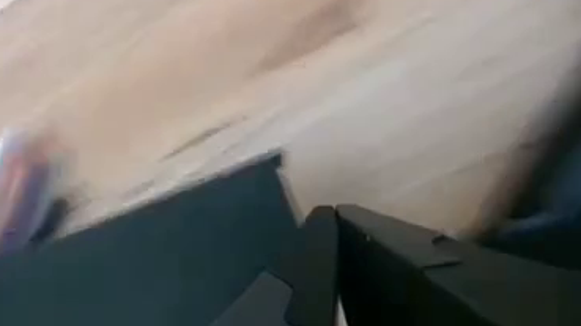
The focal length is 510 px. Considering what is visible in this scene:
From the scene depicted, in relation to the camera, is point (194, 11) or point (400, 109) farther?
point (194, 11)

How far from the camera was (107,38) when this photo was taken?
0.610 ft

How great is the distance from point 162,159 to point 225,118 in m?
0.028

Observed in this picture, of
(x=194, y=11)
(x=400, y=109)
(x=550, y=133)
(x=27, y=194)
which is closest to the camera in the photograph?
(x=550, y=133)

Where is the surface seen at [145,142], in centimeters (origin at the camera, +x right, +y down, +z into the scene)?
(-5.2, -0.7, 18.1)

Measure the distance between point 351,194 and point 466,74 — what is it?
0.159ft

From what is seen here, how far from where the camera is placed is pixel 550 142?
12.7 cm

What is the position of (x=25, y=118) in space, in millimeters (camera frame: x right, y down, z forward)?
(-105, -18, 200)

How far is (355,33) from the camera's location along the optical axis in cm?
15.6

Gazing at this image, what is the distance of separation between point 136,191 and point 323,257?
12.1 cm

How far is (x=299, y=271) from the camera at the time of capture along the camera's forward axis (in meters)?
0.073

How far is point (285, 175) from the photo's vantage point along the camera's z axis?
16.4 cm

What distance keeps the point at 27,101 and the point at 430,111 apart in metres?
0.154

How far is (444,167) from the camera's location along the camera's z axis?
14.8 cm

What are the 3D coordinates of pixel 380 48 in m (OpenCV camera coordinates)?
(0.027, -0.035, 0.153)

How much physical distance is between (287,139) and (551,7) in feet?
0.276

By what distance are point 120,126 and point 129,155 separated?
11 millimetres

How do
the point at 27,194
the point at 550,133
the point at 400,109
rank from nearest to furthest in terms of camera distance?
the point at 550,133, the point at 400,109, the point at 27,194

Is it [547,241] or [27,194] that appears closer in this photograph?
[547,241]

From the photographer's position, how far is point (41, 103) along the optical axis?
7.76 inches

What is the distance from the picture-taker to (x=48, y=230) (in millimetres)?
197

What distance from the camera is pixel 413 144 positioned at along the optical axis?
0.495 ft

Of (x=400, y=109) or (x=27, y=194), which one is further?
(x=27, y=194)
